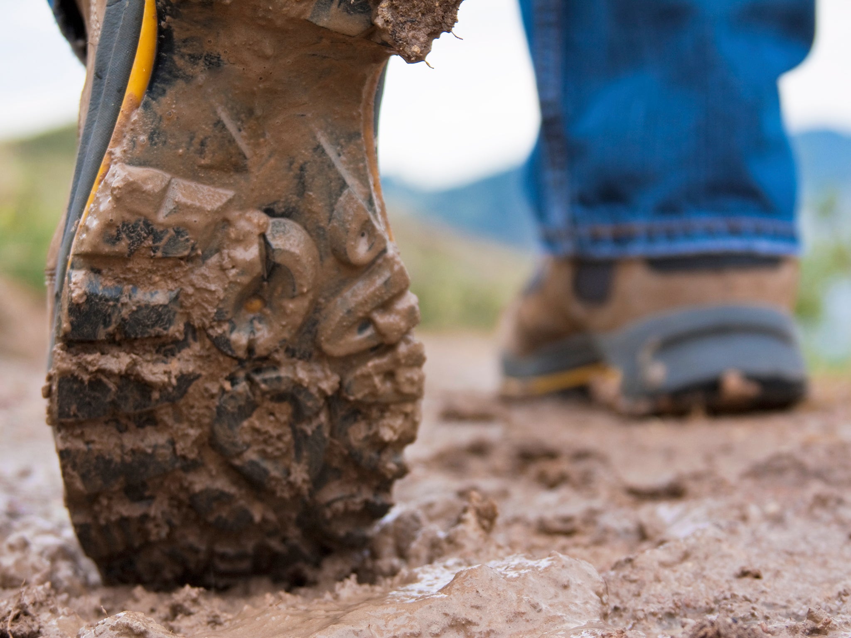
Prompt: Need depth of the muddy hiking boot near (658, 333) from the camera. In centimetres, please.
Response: Roughly 71.1 centimeters

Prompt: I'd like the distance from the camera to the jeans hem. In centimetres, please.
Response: Roughly 69.8 centimeters

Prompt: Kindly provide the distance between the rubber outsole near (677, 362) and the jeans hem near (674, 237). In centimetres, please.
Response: Roughly 7.4 centimeters

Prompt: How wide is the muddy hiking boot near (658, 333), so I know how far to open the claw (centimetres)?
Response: Roughly 9.2 centimeters

